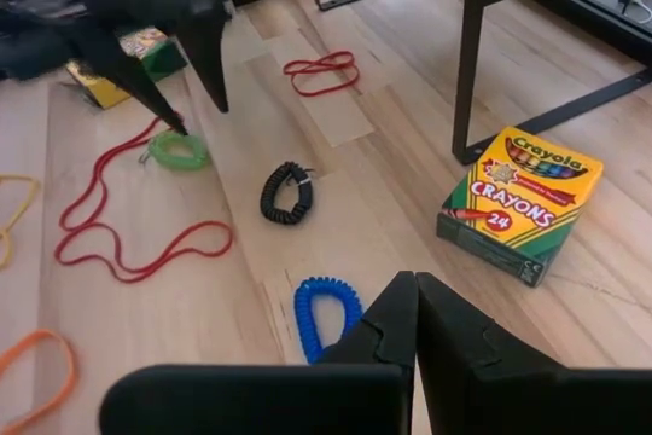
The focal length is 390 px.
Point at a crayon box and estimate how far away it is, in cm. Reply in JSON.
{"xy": [520, 202], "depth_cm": 24.5}
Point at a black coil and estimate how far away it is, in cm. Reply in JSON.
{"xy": [286, 191], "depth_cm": 30.3}
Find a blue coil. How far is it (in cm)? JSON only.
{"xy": [321, 311], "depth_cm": 24.2}
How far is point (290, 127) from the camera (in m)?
0.348
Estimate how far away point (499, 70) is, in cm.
37.1
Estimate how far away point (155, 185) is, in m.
0.320
